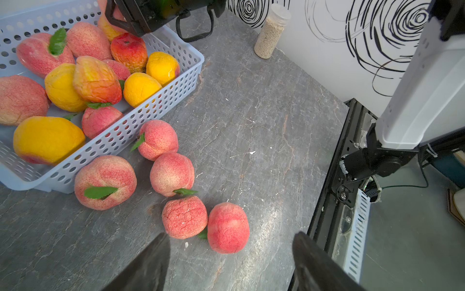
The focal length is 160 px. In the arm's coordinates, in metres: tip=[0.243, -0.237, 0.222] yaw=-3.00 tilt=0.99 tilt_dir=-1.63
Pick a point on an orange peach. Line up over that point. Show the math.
Orange peach: at (172, 173)
Where the gripper would land: (193, 239)
Offset right in the image: about -0.049 m
Offset up in the image: about 0.083 m
Image right, in the arm's axes = (cos(yaw), sin(yaw)) = (cos(-3.00), sin(-3.00)) = (-0.990, -0.141)
Image up, in the arm's axes = (-sin(yaw), cos(yaw)) = (0.141, -0.990)
Move = offset right * image right + offset up * image up = -0.049 * (-0.990, -0.141) + 0.083 * (0.141, -0.990) = (0.060, -0.075) m
Target = tip + move = (0.243, -0.237) + (0.060, -0.075) = (0.303, -0.312) m
Length of the move = sqrt(0.060^2 + (-0.075)^2) = 0.096 m
Lined up before moving (within 0.02 m)? 0.096 >= 0.02, so no
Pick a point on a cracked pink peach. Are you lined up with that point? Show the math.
Cracked pink peach: at (184, 217)
Where the gripper would land: (193, 239)
Offset right in the image: about -0.021 m
Offset up in the image: about 0.027 m
Image right, in the arm's axes = (cos(yaw), sin(yaw)) = (cos(-3.00), sin(-3.00)) = (-0.990, -0.141)
Image up, in the arm's axes = (-sin(yaw), cos(yaw)) = (0.141, -0.990)
Move = offset right * image right + offset up * image up = -0.021 * (-0.990, -0.141) + 0.027 * (0.141, -0.990) = (0.025, -0.024) m
Target = tip + move = (0.243, -0.237) + (0.025, -0.024) = (0.268, -0.261) m
Length of the move = sqrt(0.025^2 + (-0.024)^2) = 0.035 m
Lined up (within 0.02 m)? 0.035 >= 0.02, so no
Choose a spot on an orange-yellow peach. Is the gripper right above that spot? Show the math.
Orange-yellow peach: at (96, 83)
Where the gripper would land: (193, 239)
Offset right in the image: about -0.176 m
Offset up in the image: about 0.195 m
Image right, in the arm's axes = (cos(yaw), sin(yaw)) = (cos(-3.00), sin(-3.00)) = (-0.990, -0.141)
Image up, in the arm's axes = (-sin(yaw), cos(yaw)) = (0.141, -0.990)
Move = offset right * image right + offset up * image up = -0.176 * (-0.990, -0.141) + 0.195 * (0.141, -0.990) = (0.202, -0.168) m
Target = tip + move = (0.243, -0.237) + (0.202, -0.168) = (0.445, -0.405) m
Length of the move = sqrt(0.202^2 + (-0.168)^2) = 0.263 m
Lined up (within 0.02 m)? 0.263 >= 0.02, so no
